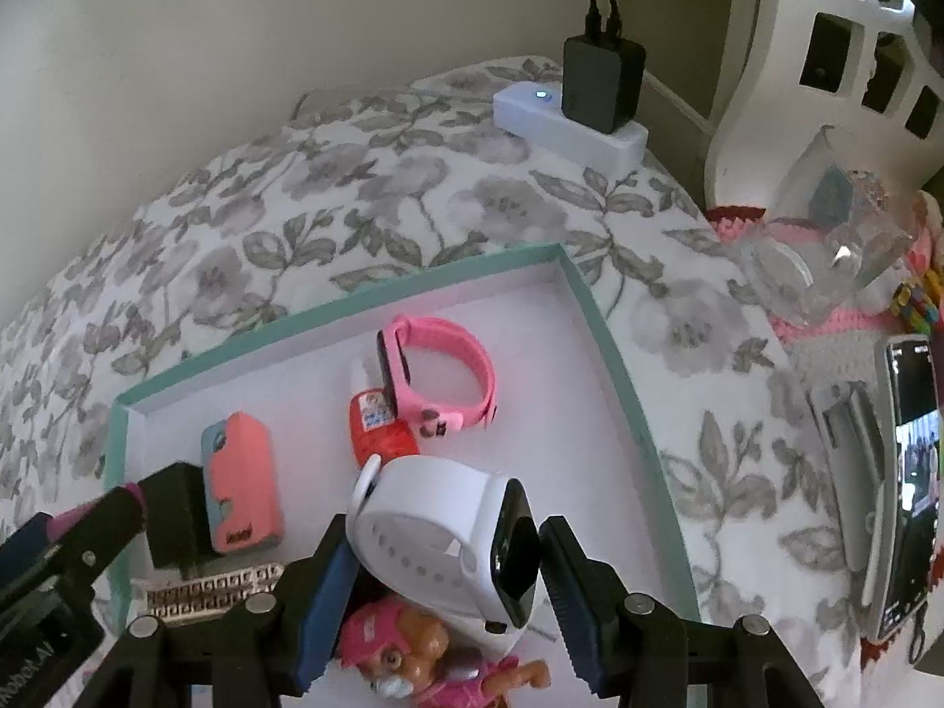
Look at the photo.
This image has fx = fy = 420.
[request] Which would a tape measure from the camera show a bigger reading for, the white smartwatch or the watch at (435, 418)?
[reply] the watch
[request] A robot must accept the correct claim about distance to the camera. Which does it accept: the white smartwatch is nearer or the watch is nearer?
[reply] the white smartwatch is nearer
